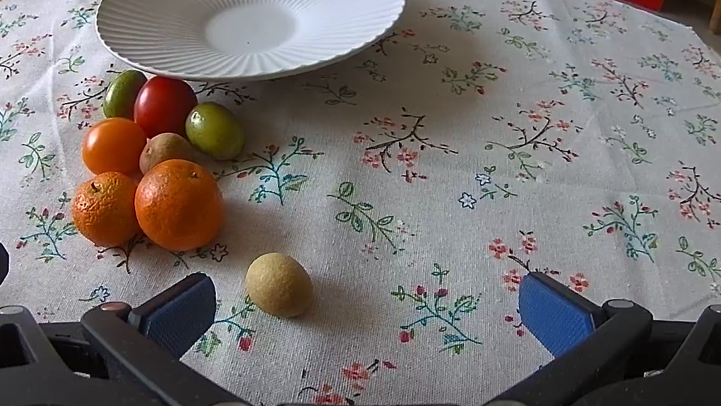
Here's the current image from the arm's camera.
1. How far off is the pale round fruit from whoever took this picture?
Approximately 17.1 cm
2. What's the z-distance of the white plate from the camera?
Approximately 28.9 cm
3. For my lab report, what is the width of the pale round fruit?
Approximately 2.8 cm
